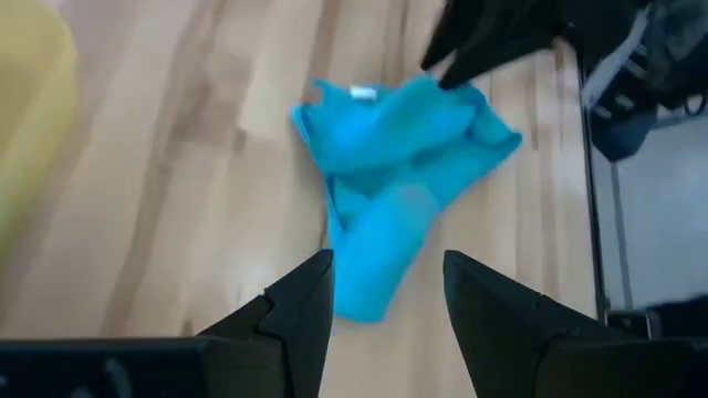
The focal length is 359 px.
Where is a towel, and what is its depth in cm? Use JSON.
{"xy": [398, 176], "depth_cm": 31.4}
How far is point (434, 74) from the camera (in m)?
0.37
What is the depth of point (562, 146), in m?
0.48
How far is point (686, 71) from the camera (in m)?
0.61
